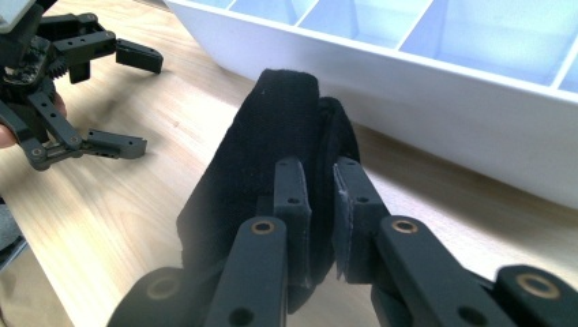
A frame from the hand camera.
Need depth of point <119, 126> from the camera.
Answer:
approximately 0.275 m
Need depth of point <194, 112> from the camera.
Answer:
approximately 0.249 m
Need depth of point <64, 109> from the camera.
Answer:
approximately 0.238 m
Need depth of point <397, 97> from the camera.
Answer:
approximately 0.133 m
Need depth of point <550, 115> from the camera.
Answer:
approximately 0.091 m
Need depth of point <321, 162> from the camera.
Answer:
approximately 0.103 m
